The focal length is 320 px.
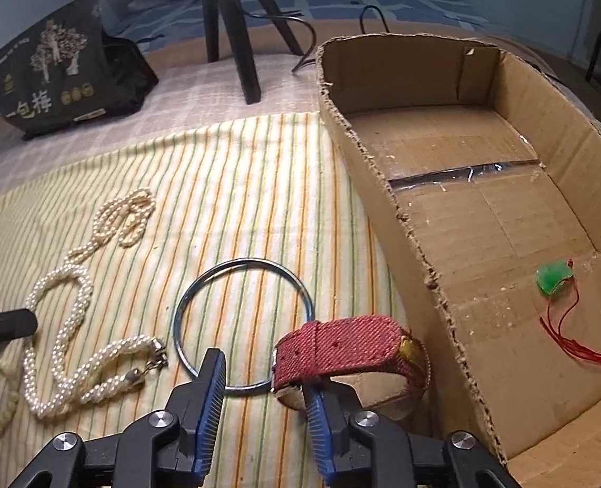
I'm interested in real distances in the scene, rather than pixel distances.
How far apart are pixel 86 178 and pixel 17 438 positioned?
0.708 ft

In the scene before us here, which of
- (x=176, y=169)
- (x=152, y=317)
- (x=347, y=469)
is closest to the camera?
(x=347, y=469)

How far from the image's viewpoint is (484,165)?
0.19 m

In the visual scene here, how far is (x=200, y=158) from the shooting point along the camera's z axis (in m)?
0.22

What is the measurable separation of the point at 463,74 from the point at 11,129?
24.79 inches

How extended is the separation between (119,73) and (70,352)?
270 mm

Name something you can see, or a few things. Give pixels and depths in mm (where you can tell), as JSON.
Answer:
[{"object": "metal ring", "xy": [244, 325]}, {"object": "cardboard box", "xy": [507, 220], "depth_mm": 167}, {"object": "red cord", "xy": [593, 353]}, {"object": "red watch strap", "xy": [349, 351], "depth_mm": 81}]

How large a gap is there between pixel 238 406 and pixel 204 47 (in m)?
0.43

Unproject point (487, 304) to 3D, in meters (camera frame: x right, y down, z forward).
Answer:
(0.093, 0.027, 0.139)

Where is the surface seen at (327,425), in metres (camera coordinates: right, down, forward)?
(0.008, 0.045, 0.072)

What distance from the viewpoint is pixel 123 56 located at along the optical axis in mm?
257

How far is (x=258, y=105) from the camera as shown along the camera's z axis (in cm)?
26.4

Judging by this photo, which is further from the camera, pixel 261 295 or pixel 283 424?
pixel 261 295

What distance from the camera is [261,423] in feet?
0.41

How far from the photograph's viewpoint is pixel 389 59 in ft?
0.66

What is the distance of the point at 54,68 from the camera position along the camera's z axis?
239 millimetres

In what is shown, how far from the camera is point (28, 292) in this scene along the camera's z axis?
174 mm

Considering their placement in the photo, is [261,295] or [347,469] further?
[261,295]
